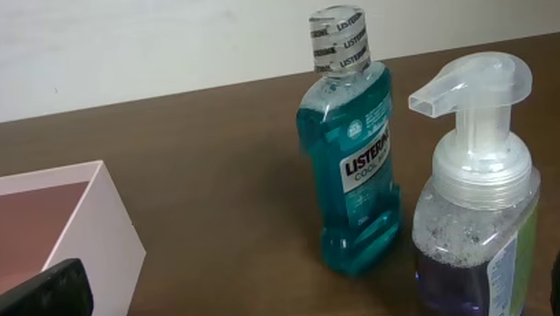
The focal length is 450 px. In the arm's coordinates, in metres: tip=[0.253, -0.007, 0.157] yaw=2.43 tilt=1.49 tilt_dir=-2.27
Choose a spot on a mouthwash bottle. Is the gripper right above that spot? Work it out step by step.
Mouthwash bottle: pixel (342, 118)
Going straight down, the gripper lands: below the picture
Offset right in the picture: about 0.014 m
Offset up in the picture: about 0.154 m
Picture right, in the arm's axes = (cos(yaw), sin(yaw)) = (cos(2.43), sin(2.43)) = (-0.757, 0.653)
Picture up, in the arm's axes = (-sin(yaw), cos(yaw)) = (-0.653, -0.757)
Move = offset right * picture right + offset up * picture up = 0.014 * (-0.757, 0.653) + 0.154 * (-0.653, -0.757) = (-0.111, -0.107) m
Goal = tip + move = (0.253, -0.007) + (-0.111, -0.107) = (0.142, -0.114) m
Length of the move = sqrt((-0.111)^2 + (-0.107)^2) = 0.154 m
Lined up (within 0.02 m)? 0.154 >= 0.02, so no
